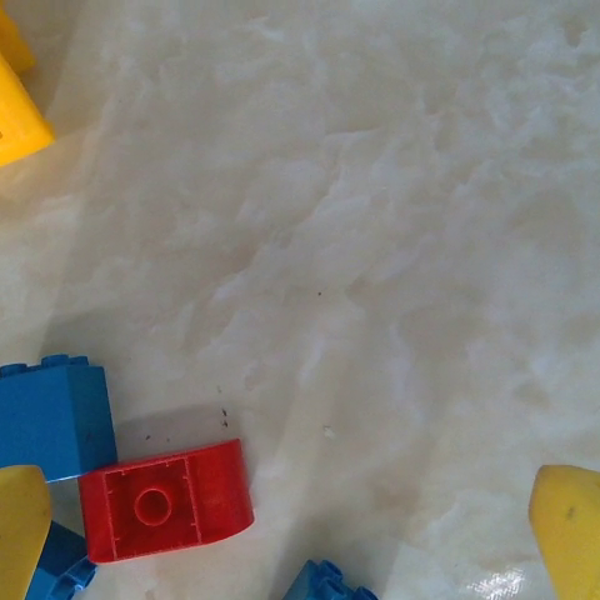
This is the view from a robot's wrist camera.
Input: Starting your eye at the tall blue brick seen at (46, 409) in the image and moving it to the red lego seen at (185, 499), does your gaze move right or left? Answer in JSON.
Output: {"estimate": "right"}
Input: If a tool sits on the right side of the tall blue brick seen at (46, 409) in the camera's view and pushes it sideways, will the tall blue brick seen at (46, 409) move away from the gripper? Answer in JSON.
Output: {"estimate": "yes"}
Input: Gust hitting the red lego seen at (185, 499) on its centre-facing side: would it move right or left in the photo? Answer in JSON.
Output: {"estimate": "left"}
